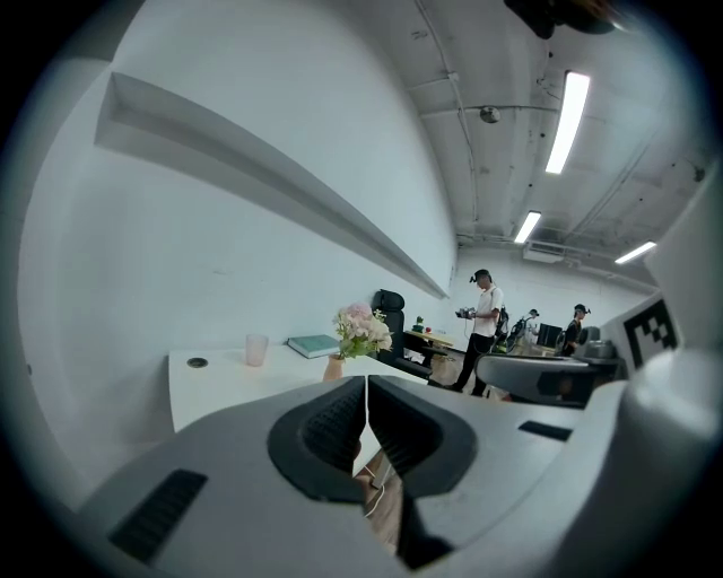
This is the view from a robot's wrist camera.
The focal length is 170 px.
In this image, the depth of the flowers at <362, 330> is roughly 390 mm.
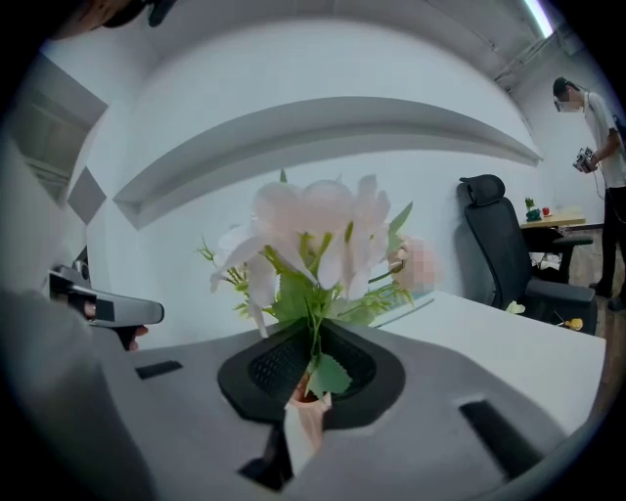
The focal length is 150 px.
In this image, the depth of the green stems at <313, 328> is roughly 95 mm.
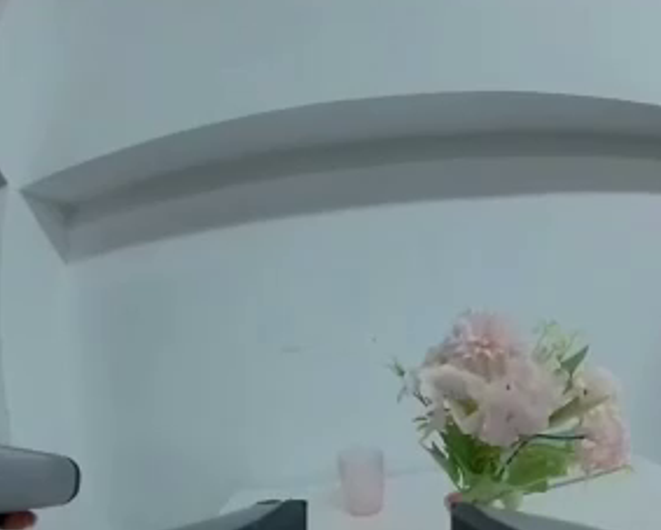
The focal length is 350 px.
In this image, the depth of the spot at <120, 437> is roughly 724 mm.
